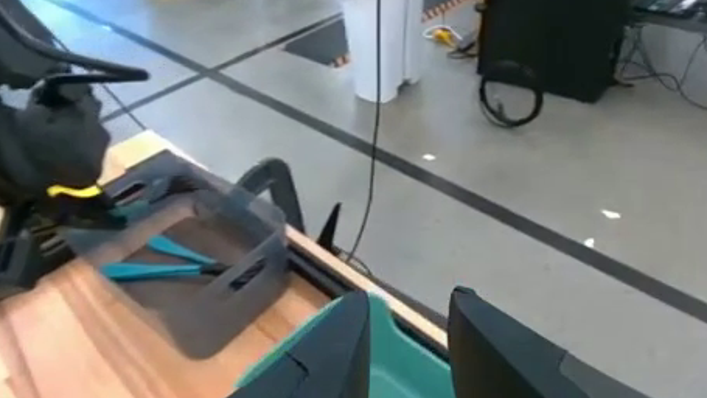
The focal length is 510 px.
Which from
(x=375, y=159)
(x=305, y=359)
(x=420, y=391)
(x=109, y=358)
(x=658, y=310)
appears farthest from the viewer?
(x=375, y=159)

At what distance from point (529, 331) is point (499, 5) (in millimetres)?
2272

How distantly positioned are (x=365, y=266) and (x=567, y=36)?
1312mm

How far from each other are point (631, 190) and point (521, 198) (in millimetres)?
394

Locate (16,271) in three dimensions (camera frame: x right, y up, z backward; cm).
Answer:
(-22.3, -4.8, -33.4)

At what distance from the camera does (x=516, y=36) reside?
7.093 ft

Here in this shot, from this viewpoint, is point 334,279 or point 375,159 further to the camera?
point 375,159

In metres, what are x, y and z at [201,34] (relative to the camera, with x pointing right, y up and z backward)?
(-0.956, 1.028, -3.228)

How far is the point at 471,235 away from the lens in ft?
5.474

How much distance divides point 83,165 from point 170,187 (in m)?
0.238

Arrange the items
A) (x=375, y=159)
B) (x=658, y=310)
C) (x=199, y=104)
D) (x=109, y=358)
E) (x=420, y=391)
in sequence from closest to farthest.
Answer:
(x=420, y=391) < (x=109, y=358) < (x=658, y=310) < (x=375, y=159) < (x=199, y=104)

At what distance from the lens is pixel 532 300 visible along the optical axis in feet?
4.723

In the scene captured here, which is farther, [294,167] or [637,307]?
[294,167]

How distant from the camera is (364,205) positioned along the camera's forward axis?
6.019ft

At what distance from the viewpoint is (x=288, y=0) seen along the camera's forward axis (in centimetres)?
357.6

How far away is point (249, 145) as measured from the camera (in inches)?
87.02

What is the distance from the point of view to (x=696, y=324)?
133.0 cm

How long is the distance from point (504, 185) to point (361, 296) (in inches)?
72.34

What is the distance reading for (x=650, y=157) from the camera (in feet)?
6.239

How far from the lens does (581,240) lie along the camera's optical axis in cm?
160.5

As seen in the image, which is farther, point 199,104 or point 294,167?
point 199,104

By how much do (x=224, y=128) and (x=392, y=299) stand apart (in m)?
2.030

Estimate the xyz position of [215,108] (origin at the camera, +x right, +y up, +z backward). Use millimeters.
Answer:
(-673, 441, -2492)
